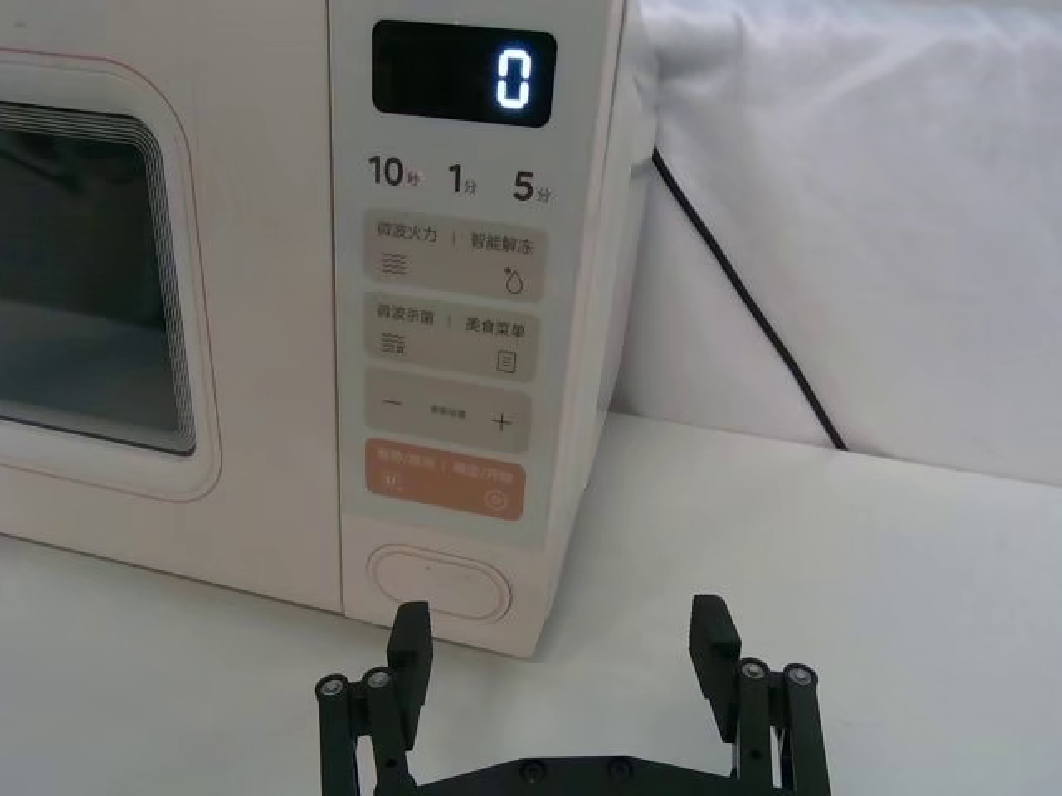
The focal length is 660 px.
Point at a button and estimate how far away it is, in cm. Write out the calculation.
Location: (435, 584)
Edge pixels: (368, 568), (510, 597)
Span in the image = √((510 - 368)² + (597 - 568)²) = 145 px
Actual span ≈ 5.6 cm
Depth = focal length × actual span / span in the image = 660 × 5.6 / 145 = 25.5 cm
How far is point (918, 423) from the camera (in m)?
0.462
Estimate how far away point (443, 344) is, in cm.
20.9
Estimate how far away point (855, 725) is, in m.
0.255
